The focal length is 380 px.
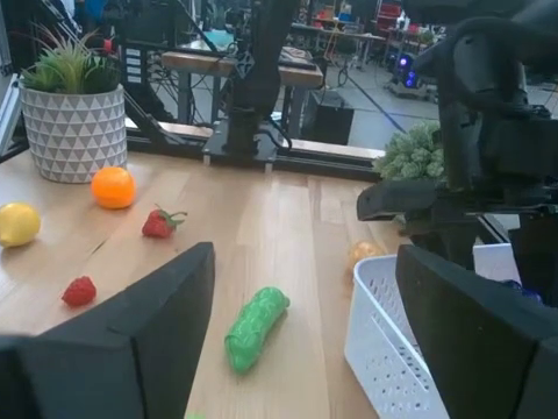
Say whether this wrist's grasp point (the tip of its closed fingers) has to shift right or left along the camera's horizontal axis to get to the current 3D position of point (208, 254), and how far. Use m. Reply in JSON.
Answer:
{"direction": "left", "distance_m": 0.026}

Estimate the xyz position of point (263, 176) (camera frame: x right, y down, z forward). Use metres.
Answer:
(-0.027, -0.056, 0.640)

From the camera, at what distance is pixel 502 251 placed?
0.346 meters

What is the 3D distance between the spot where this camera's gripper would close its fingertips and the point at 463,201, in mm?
180

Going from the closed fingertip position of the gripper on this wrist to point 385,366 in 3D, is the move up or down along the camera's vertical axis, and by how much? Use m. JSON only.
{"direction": "down", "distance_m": 0.086}

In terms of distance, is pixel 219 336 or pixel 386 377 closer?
pixel 386 377

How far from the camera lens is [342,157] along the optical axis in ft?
2.334

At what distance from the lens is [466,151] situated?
0.258 meters

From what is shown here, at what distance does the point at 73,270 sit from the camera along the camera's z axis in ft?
1.200

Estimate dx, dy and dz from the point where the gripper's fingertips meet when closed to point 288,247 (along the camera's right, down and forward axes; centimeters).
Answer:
(0.4, 2.7, 34.7)

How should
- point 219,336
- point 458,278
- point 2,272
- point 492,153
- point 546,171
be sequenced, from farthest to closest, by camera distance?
point 2,272, point 219,336, point 492,153, point 546,171, point 458,278

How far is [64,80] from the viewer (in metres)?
0.482

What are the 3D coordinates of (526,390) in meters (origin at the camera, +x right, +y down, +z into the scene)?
(0.040, 0.029, 0.062)

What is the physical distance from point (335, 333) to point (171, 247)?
7.99 inches

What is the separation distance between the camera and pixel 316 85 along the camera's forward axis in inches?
73.46

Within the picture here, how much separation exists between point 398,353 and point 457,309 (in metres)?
0.172

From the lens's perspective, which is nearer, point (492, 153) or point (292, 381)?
point (492, 153)

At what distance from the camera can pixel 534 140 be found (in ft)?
0.730

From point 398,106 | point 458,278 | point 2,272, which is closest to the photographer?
point 458,278

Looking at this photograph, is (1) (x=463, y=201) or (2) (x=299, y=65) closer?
(1) (x=463, y=201)

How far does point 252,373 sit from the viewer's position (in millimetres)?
293

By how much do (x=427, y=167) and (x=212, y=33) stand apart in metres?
2.083

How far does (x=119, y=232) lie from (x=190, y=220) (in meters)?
0.087

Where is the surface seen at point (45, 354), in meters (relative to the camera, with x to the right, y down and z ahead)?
(-0.025, 0.015, 0.039)

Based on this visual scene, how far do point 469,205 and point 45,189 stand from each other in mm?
509

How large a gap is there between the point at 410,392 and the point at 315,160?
0.514m

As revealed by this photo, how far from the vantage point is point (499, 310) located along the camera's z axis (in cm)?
6.9
